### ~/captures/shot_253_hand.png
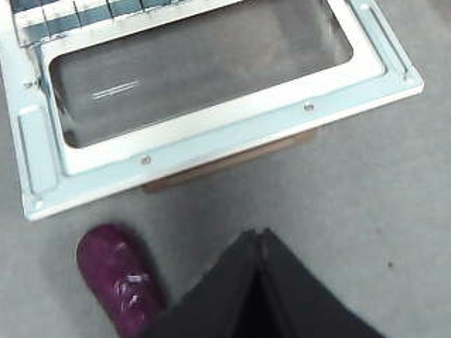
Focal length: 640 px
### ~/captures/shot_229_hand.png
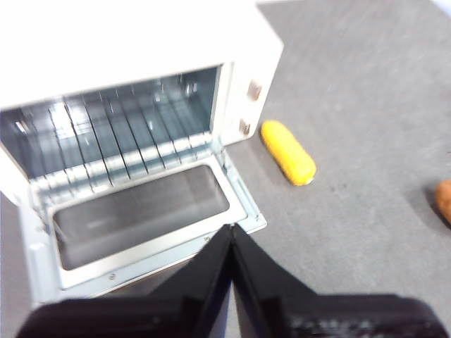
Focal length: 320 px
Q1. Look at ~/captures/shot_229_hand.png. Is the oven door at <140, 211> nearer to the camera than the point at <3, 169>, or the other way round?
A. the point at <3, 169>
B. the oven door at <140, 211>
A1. A.

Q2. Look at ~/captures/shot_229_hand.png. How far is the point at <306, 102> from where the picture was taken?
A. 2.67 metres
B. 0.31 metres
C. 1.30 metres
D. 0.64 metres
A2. D.

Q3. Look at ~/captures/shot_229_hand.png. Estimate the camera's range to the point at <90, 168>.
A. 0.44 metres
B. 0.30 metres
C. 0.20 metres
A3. A.

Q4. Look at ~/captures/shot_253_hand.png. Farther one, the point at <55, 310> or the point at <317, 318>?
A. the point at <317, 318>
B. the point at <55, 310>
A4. B.

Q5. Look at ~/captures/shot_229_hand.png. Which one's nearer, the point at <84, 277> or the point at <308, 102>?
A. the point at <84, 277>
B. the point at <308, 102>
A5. A.

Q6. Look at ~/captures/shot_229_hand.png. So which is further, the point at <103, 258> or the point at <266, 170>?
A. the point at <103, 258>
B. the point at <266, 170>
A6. B.

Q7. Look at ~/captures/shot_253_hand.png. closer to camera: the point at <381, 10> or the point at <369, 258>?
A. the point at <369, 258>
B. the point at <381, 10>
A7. A.

